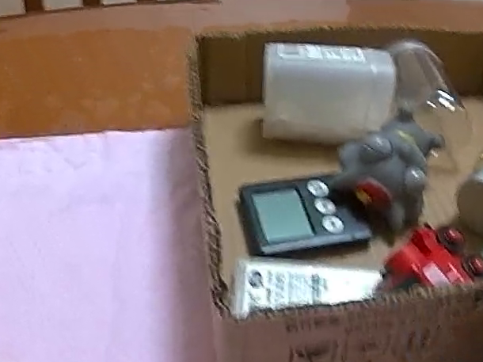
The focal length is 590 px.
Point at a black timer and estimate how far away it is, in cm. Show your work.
Pixel: (287, 218)
Edges: (242, 223), (348, 208)
Span in pixels = √((348 - 242)² + (223 - 208)²) = 107 px
Physical span ≈ 6.0 cm
Distance = focal length · physical span / span in pixels = 590 · 6.0 / 107 = 33.1 cm
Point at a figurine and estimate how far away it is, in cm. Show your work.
Pixel: (384, 168)
Edges: (355, 140), (424, 189)
Span in pixels = √((424 - 355)² + (189 - 140)²) = 85 px
Physical span ≈ 4.8 cm
Distance = focal length · physical span / span in pixels = 590 · 4.8 / 85 = 33.3 cm
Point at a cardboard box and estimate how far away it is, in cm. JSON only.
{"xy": [459, 325], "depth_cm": 24.4}
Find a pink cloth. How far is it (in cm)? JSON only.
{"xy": [58, 257], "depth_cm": 33.8}
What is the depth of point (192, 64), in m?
0.354
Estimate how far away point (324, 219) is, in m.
0.322
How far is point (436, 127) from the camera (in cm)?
35.2
